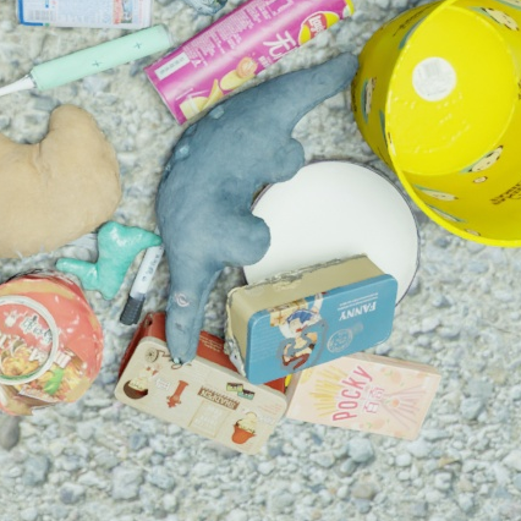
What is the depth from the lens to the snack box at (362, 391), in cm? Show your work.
Edges: (292, 377), (431, 402)
Physical size parallel to the image plane: about 15.2 cm
Size in pixels = sqrt((431 - 292)^2 + (402 - 377)^2) = 141 px
Focal length: about 1120 px
Distance from the camera = focal length * physical size / size in pixels = 1120 * 15.2 / 141 = 120.7 cm
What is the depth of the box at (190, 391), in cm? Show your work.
Edges: (126, 348), (282, 418)
Physical size parallel to the image plane: about 18.0 cm
Size in pixels = sqrt((282 - 126)^2 + (418 - 348)^2) = 171 px
Distance from the camera = focal length * physical size / size in pixels = 1120 * 18.0 / 171 = 117.9 cm
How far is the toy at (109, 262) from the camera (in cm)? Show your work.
Edges: (139, 227), (85, 290)
Physical size parallel to the image plane: about 8.6 cm
Size in pixels = sqrt((139 - 85)^2 + (290 - 227)^2) = 83 px
Distance from the camera = focal length * physical size / size in pixels = 1120 * 8.6 / 83 = 116.0 cm
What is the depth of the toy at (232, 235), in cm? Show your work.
Edges: (329, 59), (179, 363)
Physical size parallel to the image plane: about 34.0 cm
Size in pixels = sqrt((329 - 179)^2 + (363 - 59)^2) = 339 px
Distance from the camera = focal length * physical size / size in pixels = 1120 * 34.0 / 339 = 112.3 cm
